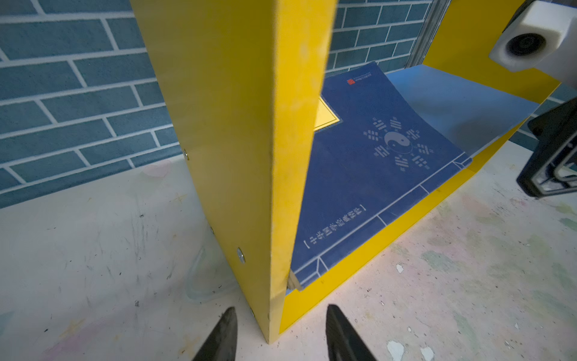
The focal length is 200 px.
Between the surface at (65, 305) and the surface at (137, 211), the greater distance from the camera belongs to the surface at (137, 211).
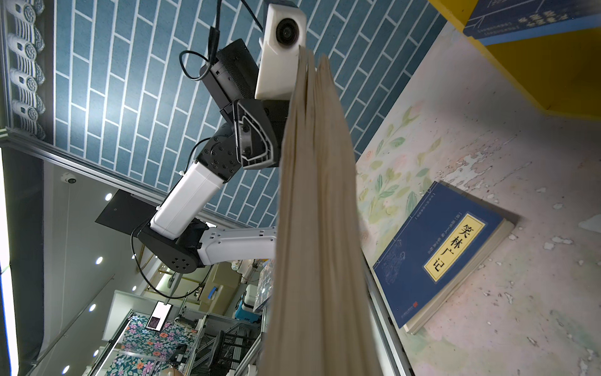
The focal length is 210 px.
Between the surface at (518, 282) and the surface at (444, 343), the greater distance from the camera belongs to the surface at (444, 343).
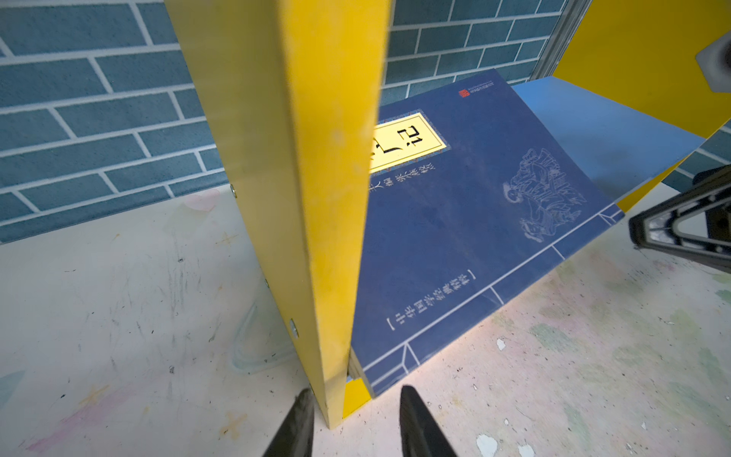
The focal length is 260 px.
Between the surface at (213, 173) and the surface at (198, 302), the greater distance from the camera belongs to the surface at (213, 173).
